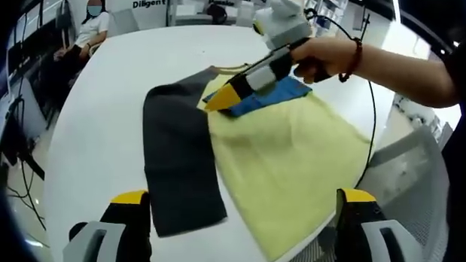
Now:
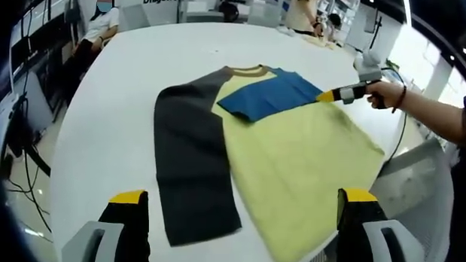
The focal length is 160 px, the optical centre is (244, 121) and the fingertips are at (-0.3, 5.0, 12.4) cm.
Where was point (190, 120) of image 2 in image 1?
[177, 116]
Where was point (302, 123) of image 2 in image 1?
[287, 117]
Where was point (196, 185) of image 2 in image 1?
[182, 177]
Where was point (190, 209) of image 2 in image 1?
[177, 200]
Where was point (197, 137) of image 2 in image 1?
[183, 132]
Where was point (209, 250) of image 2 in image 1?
[197, 240]
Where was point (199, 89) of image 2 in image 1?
[186, 88]
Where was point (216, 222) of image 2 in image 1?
[203, 213]
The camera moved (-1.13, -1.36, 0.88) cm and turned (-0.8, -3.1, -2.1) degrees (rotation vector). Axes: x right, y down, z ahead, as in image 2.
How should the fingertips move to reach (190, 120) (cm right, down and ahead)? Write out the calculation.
In image 1: (177, 116)
Lens distortion: small
Corrected for the turn = (177, 116) rotated by (0.8, 3.1, 2.1) degrees = (187, 112)
Parallax in y = 112 − 120 = -8 px, too small to triangulate
Depth ≈ 25.0 cm
Right of the camera ≈ -8.6 cm
Down from the camera ≈ -0.2 cm
From the fingertips = (right, down, depth) − fingertips = (-8.6, -0.2, 25.0) − (-0.3, 5.0, 12.4) = (-8.3, -5.2, 12.6) cm
Between the fingers? no
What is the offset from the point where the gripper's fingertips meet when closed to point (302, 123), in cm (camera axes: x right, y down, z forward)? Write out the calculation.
In image 1: (287, 117)
Lens distortion: small
Corrected for the turn = (287, 117) rotated by (0.8, 3.1, 2.1) degrees = (297, 116)
Parallax in y = 116 − 123 = -7 px, too small to triangulate
Depth ≈ 31.3 cm
Right of the camera ≈ 11.9 cm
Down from the camera ≈ 0.5 cm
From the fingertips = (right, down, depth) − fingertips = (11.9, 0.5, 31.3) − (-0.3, 5.0, 12.4) = (12.2, -4.5, 18.9) cm
Between the fingers? no
